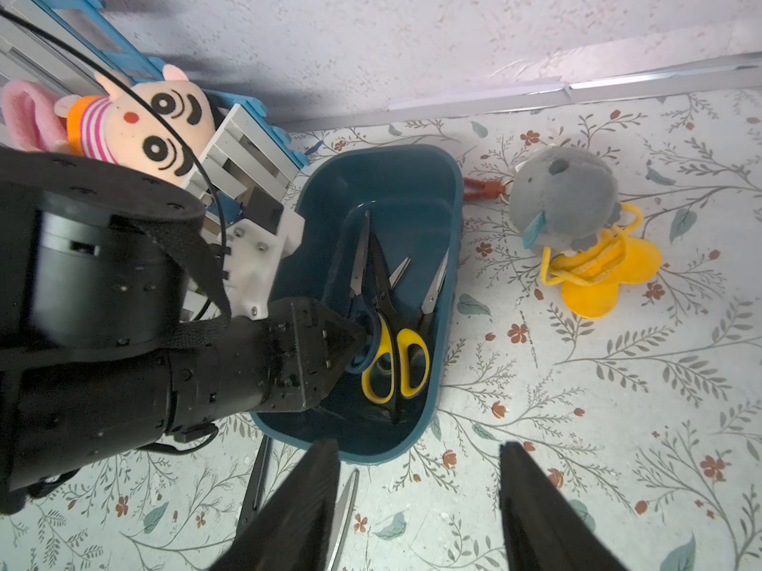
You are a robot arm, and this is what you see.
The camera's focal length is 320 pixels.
Depth aside, aligning with the grey plush toy needs a move of 103 mm to the right and 41 mm up.
In the pointing direction, the distance still to close between the jaws and the grey plush toy is 167 mm.
